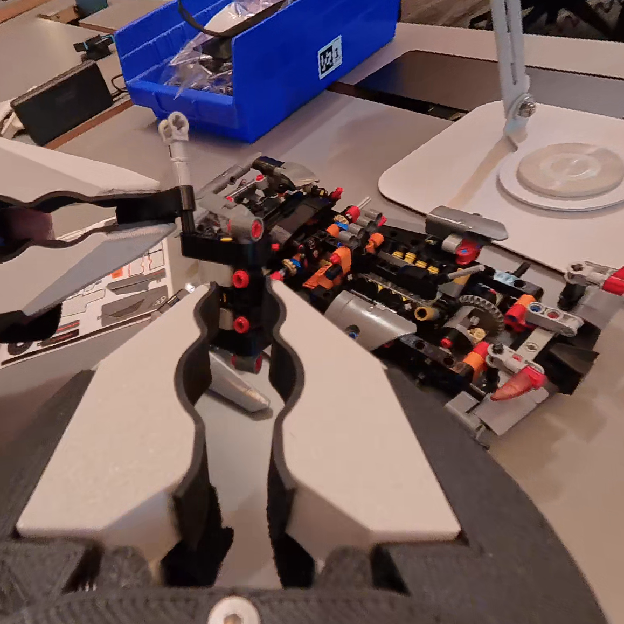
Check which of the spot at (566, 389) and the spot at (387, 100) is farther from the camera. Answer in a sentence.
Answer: The spot at (387, 100) sits farther back.
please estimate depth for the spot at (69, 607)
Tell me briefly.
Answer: Around 4.5cm.
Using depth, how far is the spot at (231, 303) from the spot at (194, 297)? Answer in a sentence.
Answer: It comes to 2.9cm.
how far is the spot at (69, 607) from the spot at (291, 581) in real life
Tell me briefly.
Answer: approx 17.4cm
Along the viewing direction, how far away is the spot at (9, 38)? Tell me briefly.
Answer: Around 109.6cm.
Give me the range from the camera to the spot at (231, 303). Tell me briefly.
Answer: Depth: 14.4cm.
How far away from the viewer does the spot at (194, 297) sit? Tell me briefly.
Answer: Maybe 11.6cm.
